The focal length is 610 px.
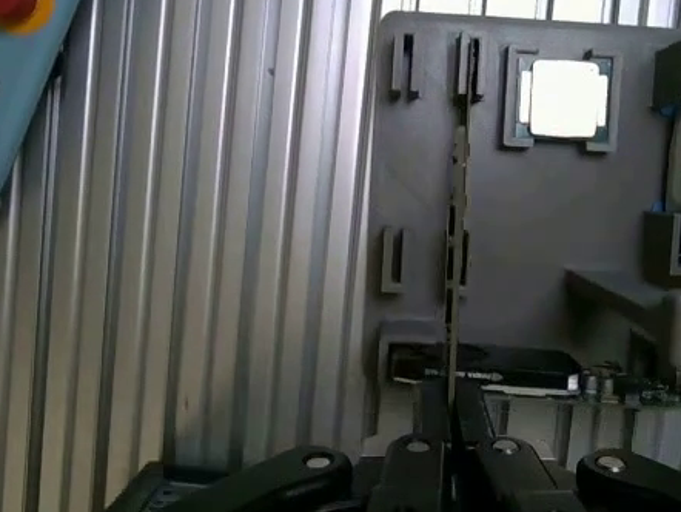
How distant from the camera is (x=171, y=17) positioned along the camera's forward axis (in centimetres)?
35.8

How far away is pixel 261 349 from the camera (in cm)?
37.2

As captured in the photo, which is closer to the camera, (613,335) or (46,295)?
(613,335)

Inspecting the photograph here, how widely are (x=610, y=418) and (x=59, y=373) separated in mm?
334

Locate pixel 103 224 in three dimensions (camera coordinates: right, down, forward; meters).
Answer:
(-0.138, -0.019, 0.370)

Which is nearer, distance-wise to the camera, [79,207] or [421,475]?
[421,475]

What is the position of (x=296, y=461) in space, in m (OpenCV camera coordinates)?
(-0.007, 0.034, 0.105)

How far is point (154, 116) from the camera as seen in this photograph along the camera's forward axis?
1.190 feet

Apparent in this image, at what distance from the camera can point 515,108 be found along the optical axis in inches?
13.02

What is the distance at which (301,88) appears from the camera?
357mm

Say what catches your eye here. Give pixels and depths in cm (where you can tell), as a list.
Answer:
- grey holder (523, 247): 34.8 cm
- ram (455, 219)

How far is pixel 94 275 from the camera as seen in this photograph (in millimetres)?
373

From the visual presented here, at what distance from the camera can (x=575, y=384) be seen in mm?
283

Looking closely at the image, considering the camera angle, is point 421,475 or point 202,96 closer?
point 421,475

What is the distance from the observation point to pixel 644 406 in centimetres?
27.6

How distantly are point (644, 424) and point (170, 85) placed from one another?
1.154 ft

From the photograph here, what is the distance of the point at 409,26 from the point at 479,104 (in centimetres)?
6.0

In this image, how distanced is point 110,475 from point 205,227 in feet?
0.530
